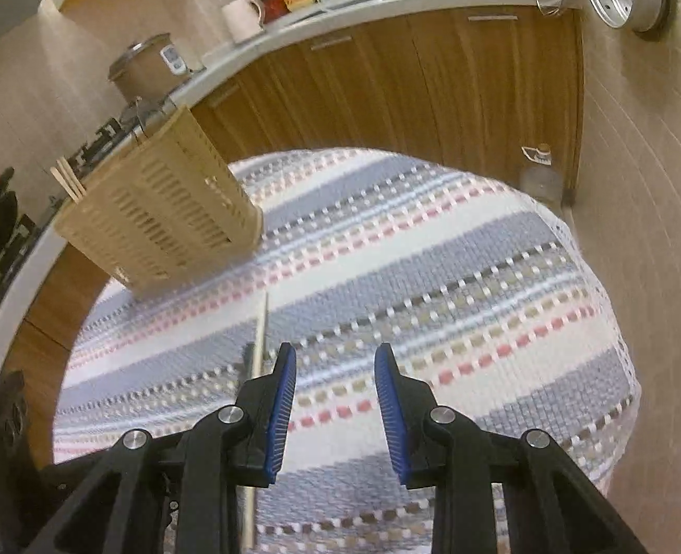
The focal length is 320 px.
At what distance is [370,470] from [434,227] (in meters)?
0.179

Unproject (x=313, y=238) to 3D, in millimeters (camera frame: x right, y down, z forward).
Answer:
(-24, -34, 282)

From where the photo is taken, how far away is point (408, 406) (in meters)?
0.086

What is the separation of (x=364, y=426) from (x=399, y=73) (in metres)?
1.002

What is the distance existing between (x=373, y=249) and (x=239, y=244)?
0.429 feet

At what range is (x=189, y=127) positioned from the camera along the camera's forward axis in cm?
22.5

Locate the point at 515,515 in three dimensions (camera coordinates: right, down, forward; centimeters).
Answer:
(4.4, 5.9, 5.4)

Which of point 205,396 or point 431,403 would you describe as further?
point 205,396

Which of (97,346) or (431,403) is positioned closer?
(431,403)

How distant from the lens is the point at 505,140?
91.3cm

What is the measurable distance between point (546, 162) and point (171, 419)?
110.8 centimetres

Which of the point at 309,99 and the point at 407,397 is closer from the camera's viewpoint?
the point at 407,397

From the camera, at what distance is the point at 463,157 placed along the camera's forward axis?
104.1cm

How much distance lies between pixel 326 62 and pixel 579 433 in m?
1.101

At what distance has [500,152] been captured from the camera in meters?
0.960

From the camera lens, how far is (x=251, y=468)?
0.064 metres

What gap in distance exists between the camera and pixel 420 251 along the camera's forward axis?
0.767 feet

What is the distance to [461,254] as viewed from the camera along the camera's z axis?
0.220 meters

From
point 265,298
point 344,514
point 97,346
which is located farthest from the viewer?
point 97,346

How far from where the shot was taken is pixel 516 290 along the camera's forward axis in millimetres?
189

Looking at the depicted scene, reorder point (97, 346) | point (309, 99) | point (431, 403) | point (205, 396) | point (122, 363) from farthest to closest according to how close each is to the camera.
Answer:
1. point (309, 99)
2. point (97, 346)
3. point (122, 363)
4. point (205, 396)
5. point (431, 403)

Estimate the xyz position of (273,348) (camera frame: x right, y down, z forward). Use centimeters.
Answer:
(-5.0, 5.4, 23.3)

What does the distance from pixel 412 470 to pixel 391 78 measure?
1.064 m
